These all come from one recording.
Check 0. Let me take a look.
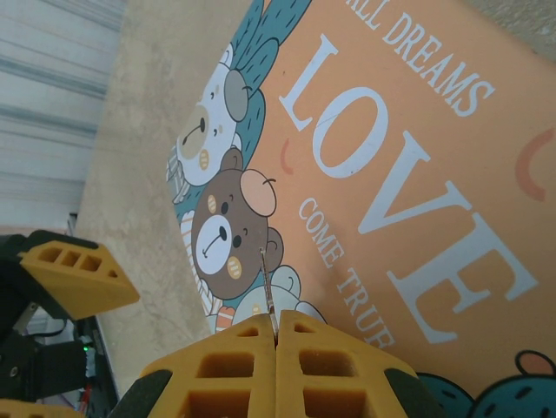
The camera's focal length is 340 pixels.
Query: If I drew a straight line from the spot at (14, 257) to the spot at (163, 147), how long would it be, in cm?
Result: 19.4 cm
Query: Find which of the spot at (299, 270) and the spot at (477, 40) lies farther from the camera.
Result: the spot at (299, 270)
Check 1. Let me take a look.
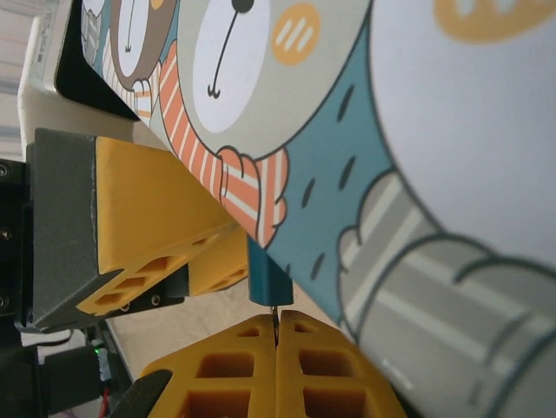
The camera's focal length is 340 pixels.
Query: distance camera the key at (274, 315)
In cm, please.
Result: 8.8 cm
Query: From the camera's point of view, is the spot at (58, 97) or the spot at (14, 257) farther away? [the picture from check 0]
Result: the spot at (58, 97)
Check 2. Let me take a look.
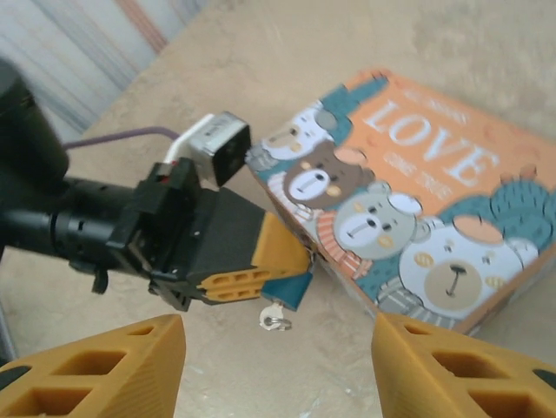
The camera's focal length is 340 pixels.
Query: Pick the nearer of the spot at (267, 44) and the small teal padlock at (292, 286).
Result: the small teal padlock at (292, 286)
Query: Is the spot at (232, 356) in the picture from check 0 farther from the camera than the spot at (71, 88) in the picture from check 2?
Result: no
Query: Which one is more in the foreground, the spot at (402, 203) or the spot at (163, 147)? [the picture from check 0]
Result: the spot at (402, 203)
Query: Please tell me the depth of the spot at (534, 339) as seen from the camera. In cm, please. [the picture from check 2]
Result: 19.8 cm
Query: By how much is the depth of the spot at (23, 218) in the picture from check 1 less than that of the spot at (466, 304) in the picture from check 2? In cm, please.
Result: 3.3 cm
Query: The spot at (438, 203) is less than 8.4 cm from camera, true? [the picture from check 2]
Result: no
